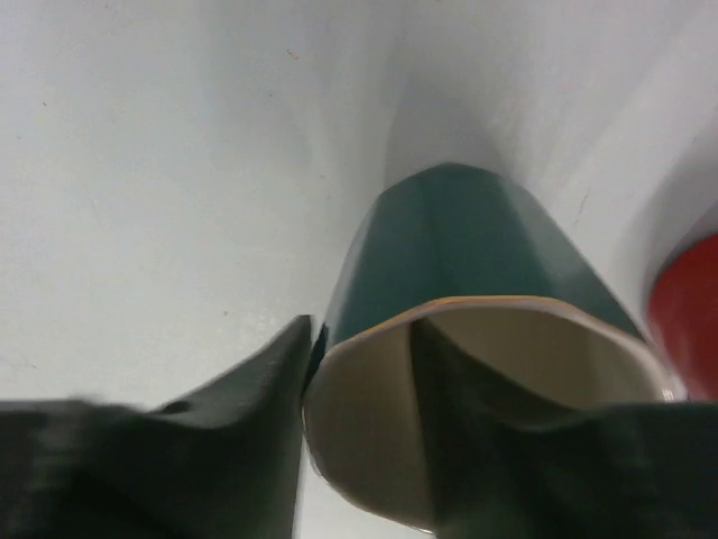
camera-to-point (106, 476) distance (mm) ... 37
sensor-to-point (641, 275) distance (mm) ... 206
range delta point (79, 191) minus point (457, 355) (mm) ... 95
